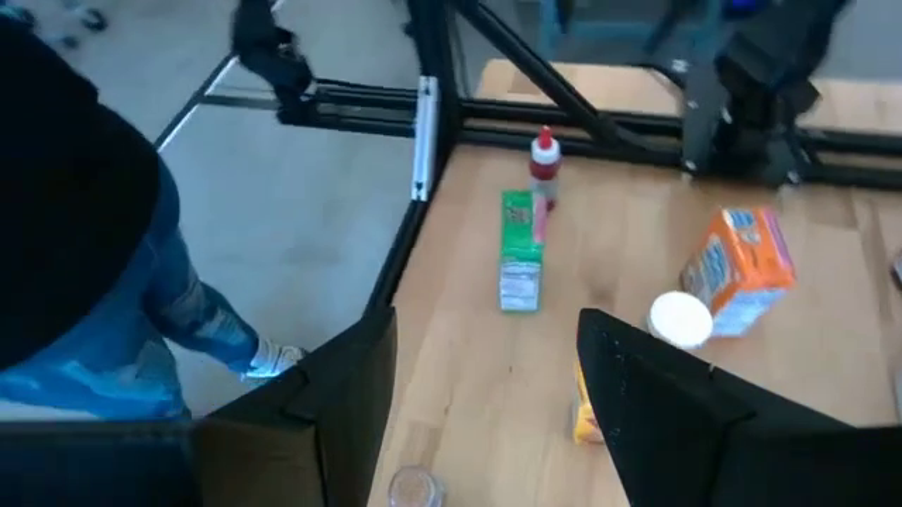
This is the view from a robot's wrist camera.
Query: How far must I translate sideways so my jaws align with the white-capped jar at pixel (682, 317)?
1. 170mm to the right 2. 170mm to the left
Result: 1.
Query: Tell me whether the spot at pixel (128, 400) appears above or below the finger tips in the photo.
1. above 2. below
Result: 2.
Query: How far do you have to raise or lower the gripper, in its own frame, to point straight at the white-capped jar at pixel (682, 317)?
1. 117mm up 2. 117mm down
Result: 2.
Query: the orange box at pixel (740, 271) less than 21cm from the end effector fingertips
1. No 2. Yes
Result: 1.
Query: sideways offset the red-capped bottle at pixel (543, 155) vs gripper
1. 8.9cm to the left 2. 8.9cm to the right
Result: 2.
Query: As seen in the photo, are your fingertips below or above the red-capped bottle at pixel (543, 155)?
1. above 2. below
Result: 2.
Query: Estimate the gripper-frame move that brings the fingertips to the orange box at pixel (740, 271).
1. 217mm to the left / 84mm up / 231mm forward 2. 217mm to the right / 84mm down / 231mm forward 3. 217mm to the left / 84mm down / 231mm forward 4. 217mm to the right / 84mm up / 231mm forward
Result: 2.
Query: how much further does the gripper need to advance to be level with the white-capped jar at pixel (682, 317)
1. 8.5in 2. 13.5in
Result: 1.
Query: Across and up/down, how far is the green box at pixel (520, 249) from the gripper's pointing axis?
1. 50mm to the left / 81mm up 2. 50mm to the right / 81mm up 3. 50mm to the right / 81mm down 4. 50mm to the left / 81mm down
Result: 3.
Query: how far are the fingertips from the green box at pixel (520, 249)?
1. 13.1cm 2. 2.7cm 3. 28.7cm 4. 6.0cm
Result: 3.
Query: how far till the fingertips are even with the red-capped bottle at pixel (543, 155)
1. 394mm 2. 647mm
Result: 1.
